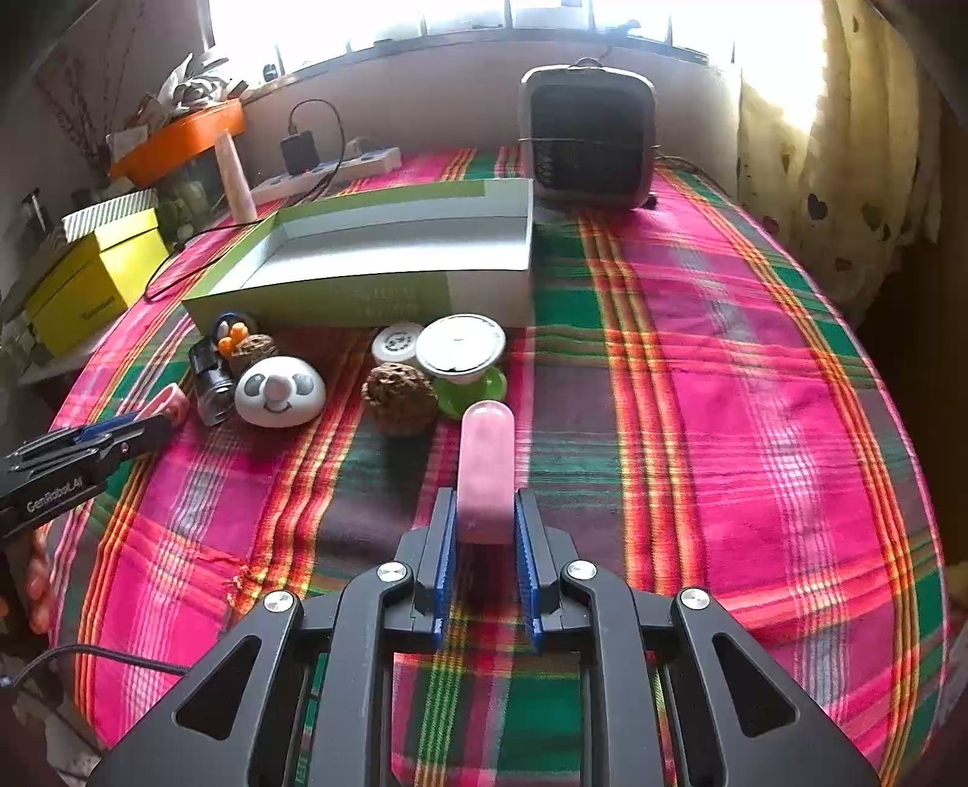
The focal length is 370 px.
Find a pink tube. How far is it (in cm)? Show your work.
Pixel: (487, 459)
Edges: (486, 400), (486, 544)
Size in pixels = 544 - 400 = 144 px
True size ~ 4.6 cm
Depth = focal length * true size / size in pixels = 370 * 4.6 / 144 = 11.8 cm
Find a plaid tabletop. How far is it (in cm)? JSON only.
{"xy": [696, 388], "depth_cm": 15.5}
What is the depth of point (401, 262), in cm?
24.4
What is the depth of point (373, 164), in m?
0.412
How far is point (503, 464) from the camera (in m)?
0.112
